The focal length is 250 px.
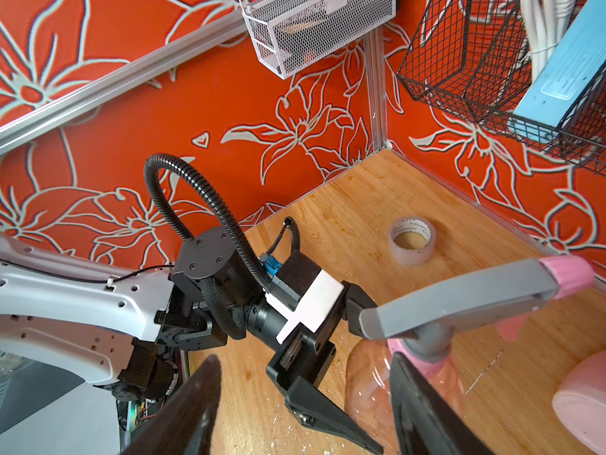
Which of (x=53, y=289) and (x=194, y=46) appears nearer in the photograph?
(x=53, y=289)

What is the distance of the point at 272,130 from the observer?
26.42 inches

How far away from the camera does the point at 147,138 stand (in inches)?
22.10

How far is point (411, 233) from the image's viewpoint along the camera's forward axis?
0.574 m

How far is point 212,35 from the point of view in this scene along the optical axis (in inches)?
19.29

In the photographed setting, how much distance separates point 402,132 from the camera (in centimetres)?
72.4

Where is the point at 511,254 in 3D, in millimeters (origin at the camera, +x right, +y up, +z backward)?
(405, -48, -489)

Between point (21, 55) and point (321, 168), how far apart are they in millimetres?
659

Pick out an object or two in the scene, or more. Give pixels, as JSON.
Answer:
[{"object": "pink-and-grey nozzle", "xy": [463, 295]}]

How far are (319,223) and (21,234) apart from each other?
0.674m

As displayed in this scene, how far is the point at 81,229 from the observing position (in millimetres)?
612

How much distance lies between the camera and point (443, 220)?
22.80 inches

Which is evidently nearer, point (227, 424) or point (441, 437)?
point (441, 437)

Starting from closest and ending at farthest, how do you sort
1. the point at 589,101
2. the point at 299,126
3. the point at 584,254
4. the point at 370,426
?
the point at 370,426 → the point at 589,101 → the point at 584,254 → the point at 299,126

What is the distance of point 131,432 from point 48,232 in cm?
44.2

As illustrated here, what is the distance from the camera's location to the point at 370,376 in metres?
0.174

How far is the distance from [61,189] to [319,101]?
2.047ft

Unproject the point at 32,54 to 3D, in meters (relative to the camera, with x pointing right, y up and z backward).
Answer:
(-0.449, 0.269, -0.421)
